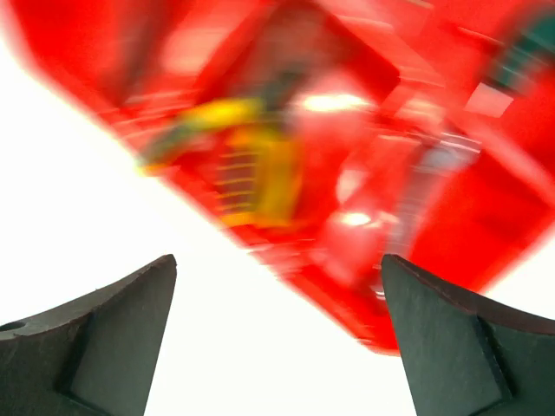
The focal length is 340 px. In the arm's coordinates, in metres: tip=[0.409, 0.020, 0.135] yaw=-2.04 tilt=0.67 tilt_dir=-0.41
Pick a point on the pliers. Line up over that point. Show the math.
Pliers: pixel (260, 165)
Where the gripper would land: (285, 213)
Offset right in the picture ≈ -0.019 m
Offset up in the picture ≈ 0.039 m
Picture right, in the arm's axes = (cos(yaw), sin(yaw)) = (cos(-2.04), sin(-2.04)) = (-0.452, -0.892)
Picture up, in the arm's axes = (-sin(yaw), cos(yaw)) = (0.892, -0.452)
Move = offset right × picture right + offset up × picture up = -0.019 × (-0.452, -0.892) + 0.039 × (0.892, -0.452) = (0.043, -0.001) m
Target = tip + move = (0.409, 0.020) + (0.043, -0.001) = (0.452, 0.019) m
Length of the move = √(0.043² + (-0.001)²) = 0.043 m
Lined up before the move (within 0.02 m)? 0.043 ≥ 0.02, so no
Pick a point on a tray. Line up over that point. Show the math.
Tray: pixel (363, 287)
Where the gripper would land: (285, 213)
Offset right in the picture ≈ 0.066 m
Offset up in the picture ≈ -0.065 m
Picture right, in the arm's axes = (cos(yaw), sin(yaw)) = (cos(-2.04), sin(-2.04)) = (-0.452, -0.892)
Picture up, in the arm's axes = (-sin(yaw), cos(yaw)) = (0.892, -0.452)
Move = offset right × picture right + offset up × picture up = 0.066 × (-0.452, -0.892) + (-0.065) × (0.892, -0.452) = (-0.088, -0.029) m
Target = tip + move = (0.409, 0.020) + (-0.088, -0.029) = (0.321, -0.009) m
Length of the move = √((-0.088)² + (-0.029)²) = 0.093 m
Lined up before the move (within 0.02 m)? 0.093 ≥ 0.02, so no
